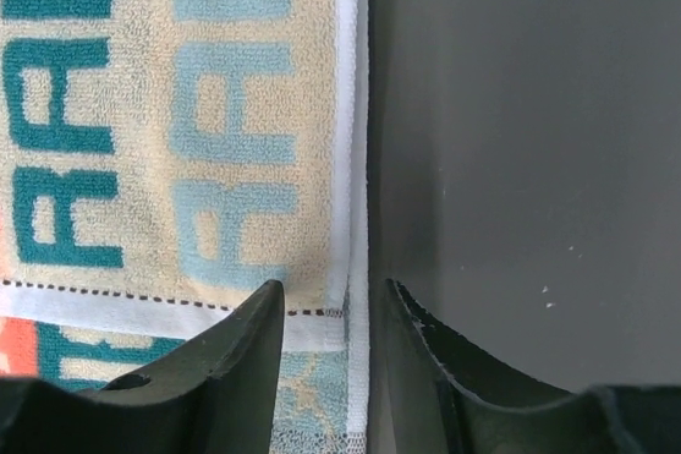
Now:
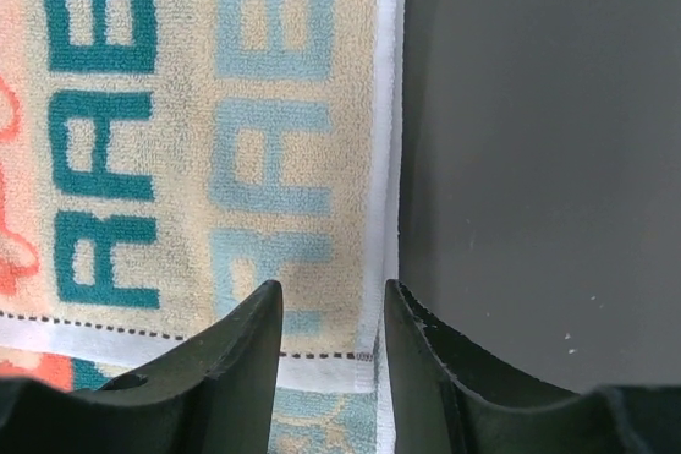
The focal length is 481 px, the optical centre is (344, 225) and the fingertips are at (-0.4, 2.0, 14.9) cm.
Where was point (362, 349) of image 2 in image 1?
[331, 305]
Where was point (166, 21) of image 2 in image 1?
out of view
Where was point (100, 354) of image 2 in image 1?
[62, 316]
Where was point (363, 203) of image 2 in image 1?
[328, 149]
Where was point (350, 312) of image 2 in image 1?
[318, 266]
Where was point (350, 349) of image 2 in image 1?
[319, 305]
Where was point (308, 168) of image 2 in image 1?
[272, 114]
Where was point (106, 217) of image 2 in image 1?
[66, 172]
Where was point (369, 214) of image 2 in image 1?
[335, 161]
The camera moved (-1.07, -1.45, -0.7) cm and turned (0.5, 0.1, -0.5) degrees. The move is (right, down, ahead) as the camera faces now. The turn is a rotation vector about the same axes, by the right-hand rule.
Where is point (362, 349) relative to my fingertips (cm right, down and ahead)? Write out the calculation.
Match in image 1: (331, 305)
Lens distortion: small
With the camera's turn undone = (331, 305) rotated by (-0.5, -0.1, 0.5) degrees = (329, 309)
Disparity in y = 309 - 349 = -40 px
Pixels from centre = 309 - 225 = 84 px
Depth = (focal length × move down - pixels from centre × move ahead) / disparity = (481 × (-1.45) - 84 × (-0.7)) / (-40) = (-697.45 - (-58.8)) / (-40) = -638.65 / (-40) = 16.0 cm
Right of the camera = (x - centre x) × depth / focal length = (362 - 344) × 16.0 / 481 = 0.6 cm
Down from the camera = (y - centre y) × depth / focal length = (349 - 225) × 16.0 / 481 = 4.1 cm
Offset = (right, down, depth) - fingertips = (0.6, 4.1, 16.0) - (-0.4, 2.0, 14.9) = (1.0, 2.1, 1.1) cm
Between the fingers? no
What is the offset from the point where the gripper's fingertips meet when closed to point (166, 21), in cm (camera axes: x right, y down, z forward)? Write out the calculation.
Match in image 1: out of view, so can't triangulate
Depth ≈ 15.2 cm
Right of the camera = (x - centre x) × depth / focal length = (166 - 344) × 15.2 / 481 = -5.6 cm
Down from the camera = (y - centre y) × depth / focal length = (21 - 225) × 15.2 / 481 = -6.4 cm
Offset = (right, down, depth) - fingertips = (-5.6, -6.4, 15.2) - (-0.4, 2.0, 14.9) = (-5.2, -8.4, 0.3) cm
Between the fingers? no
